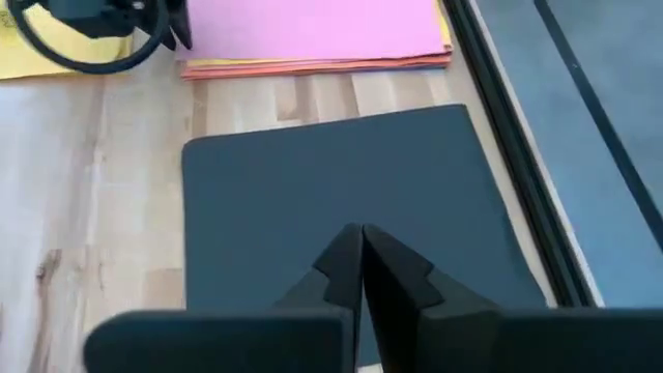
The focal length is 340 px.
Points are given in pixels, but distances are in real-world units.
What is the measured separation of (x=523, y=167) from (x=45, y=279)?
0.450m

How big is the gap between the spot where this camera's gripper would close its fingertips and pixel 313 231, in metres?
0.204

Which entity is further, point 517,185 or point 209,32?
point 209,32

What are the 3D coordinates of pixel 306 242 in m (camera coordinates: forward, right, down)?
(0.306, -0.023, 0.051)

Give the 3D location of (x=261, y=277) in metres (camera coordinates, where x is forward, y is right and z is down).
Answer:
(0.292, -0.061, 0.079)

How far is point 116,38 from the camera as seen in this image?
379mm

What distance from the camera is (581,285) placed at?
0.293 meters

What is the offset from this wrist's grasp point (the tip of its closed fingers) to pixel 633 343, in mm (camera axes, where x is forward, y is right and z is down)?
(-75, 21, -2)

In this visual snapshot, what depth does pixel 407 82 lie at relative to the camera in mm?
379

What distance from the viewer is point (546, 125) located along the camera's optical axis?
142.6 cm

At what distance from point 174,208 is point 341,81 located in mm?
219

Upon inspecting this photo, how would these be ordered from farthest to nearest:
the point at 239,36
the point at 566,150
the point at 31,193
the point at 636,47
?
the point at 636,47
the point at 566,150
the point at 239,36
the point at 31,193

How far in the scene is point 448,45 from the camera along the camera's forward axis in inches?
15.19

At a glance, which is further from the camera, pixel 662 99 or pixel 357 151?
pixel 662 99

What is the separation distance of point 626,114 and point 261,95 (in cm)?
178.2

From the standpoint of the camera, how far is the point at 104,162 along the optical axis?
32.6 cm

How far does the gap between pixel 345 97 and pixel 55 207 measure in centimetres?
30.1

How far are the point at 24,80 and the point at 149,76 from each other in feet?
0.425

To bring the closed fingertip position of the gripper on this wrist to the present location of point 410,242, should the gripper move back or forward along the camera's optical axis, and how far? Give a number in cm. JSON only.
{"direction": "forward", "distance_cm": 20.1}

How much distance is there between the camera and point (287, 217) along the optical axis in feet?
1.029

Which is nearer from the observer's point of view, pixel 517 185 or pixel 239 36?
pixel 517 185

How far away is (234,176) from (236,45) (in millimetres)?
164

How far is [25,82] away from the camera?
0.354 m

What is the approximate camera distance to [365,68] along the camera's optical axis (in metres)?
0.380

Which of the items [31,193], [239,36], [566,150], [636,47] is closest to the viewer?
[31,193]

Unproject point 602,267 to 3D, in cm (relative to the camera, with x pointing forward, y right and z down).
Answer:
(120.6, 98.6, 29.3)

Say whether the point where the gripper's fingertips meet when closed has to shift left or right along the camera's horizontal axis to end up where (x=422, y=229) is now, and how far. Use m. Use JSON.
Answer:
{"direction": "right", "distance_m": 0.075}
